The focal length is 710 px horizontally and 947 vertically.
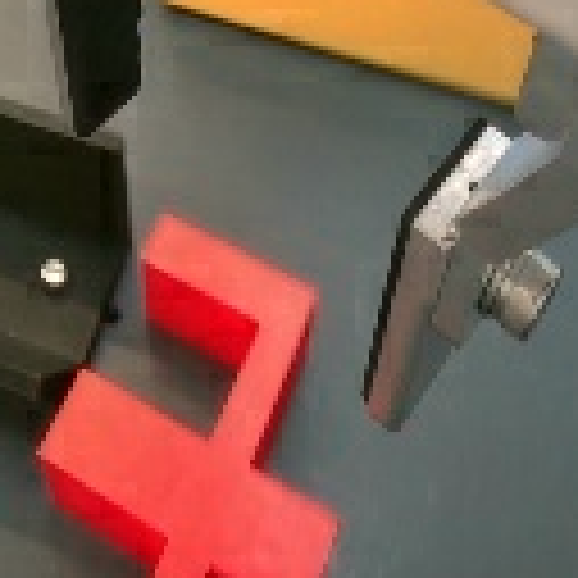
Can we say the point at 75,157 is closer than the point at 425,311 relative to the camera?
No

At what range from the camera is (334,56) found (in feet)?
1.277

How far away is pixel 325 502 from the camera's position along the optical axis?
271mm

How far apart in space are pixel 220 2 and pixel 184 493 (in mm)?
224

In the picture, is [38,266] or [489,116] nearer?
[38,266]

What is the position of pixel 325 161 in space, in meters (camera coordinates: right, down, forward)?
(0.017, -0.046, 0.353)

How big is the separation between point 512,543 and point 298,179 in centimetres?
15.5

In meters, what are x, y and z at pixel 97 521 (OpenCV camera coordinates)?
(-0.069, 0.063, 0.248)

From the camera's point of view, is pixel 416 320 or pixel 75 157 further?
pixel 75 157

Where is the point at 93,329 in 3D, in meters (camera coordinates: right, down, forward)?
(-0.081, 0.013, 0.287)

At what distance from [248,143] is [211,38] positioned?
2.43 inches

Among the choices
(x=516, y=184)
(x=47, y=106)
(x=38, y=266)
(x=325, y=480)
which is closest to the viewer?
(x=516, y=184)

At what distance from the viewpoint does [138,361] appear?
290 millimetres

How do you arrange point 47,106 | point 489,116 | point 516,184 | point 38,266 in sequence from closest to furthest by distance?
point 516,184 → point 38,266 → point 47,106 → point 489,116

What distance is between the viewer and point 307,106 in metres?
0.370

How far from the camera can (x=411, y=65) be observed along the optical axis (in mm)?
381

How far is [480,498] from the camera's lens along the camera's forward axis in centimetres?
27.9

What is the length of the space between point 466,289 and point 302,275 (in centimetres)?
20.5

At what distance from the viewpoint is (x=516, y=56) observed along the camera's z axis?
0.363 m

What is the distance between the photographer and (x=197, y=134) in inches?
13.95

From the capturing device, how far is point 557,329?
12.60 inches

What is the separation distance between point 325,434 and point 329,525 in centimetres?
5.2

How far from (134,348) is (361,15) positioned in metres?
0.174
